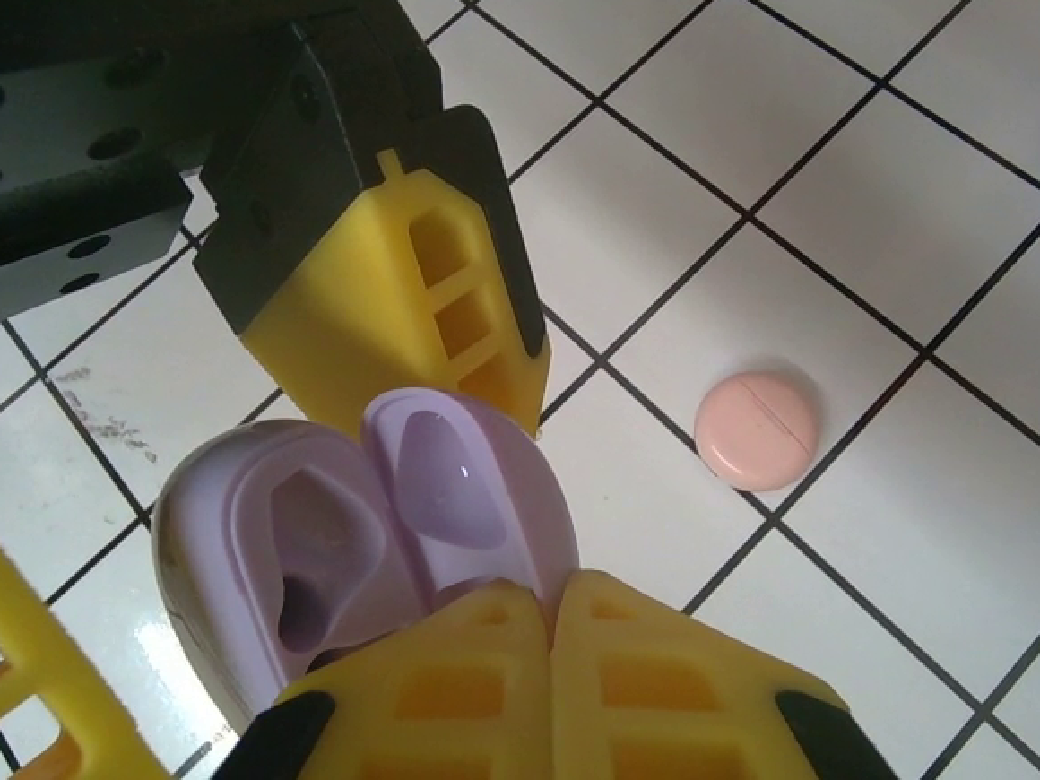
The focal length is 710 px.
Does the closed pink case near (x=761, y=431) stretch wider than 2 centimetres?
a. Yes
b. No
a
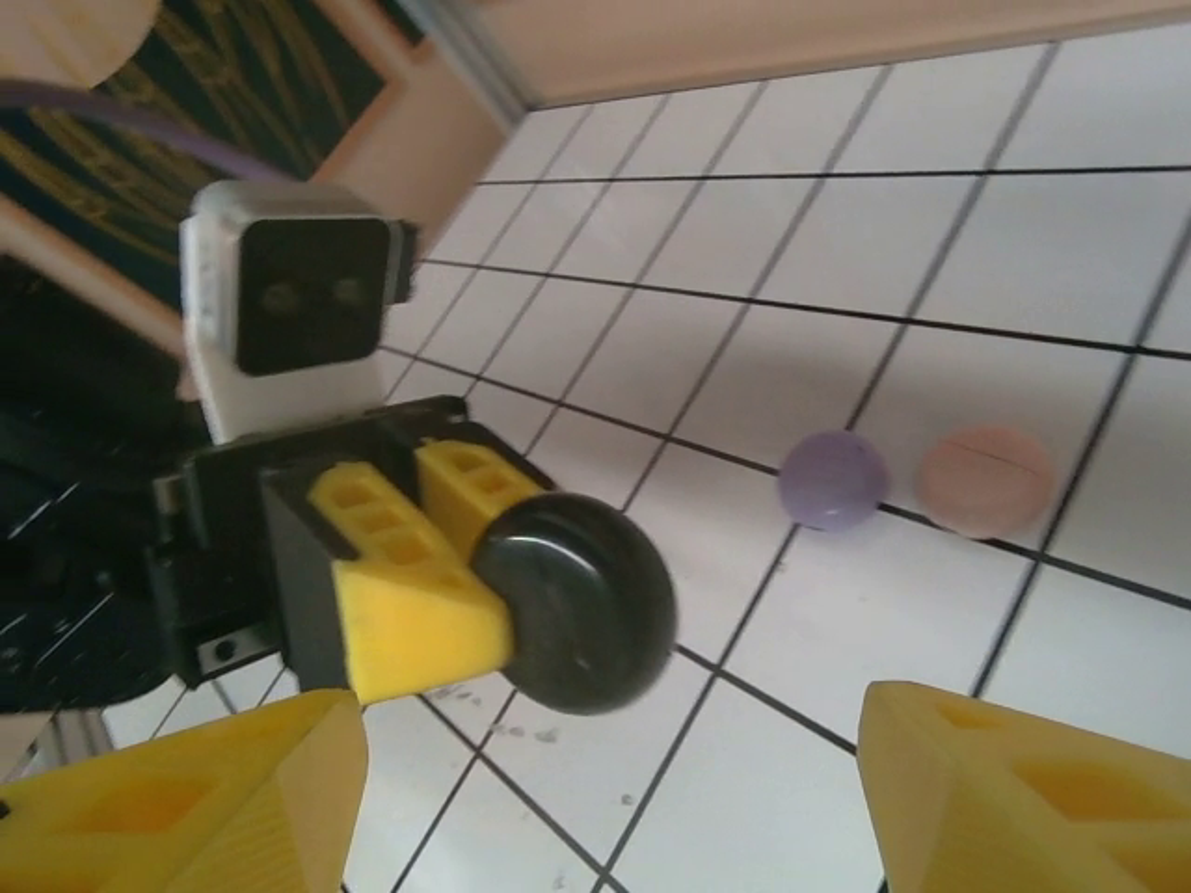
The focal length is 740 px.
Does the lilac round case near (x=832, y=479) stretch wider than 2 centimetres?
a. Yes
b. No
a
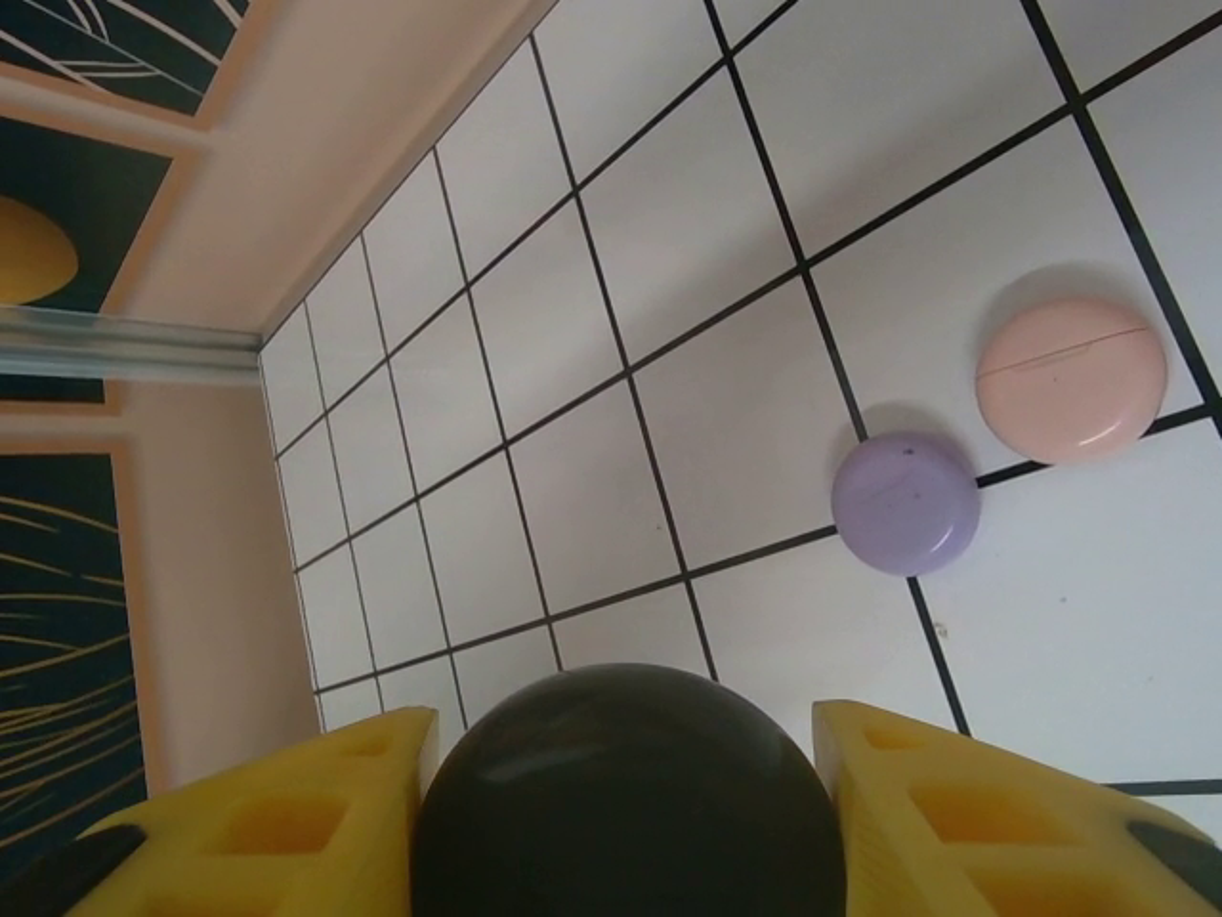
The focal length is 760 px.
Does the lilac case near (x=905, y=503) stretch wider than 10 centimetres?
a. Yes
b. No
b
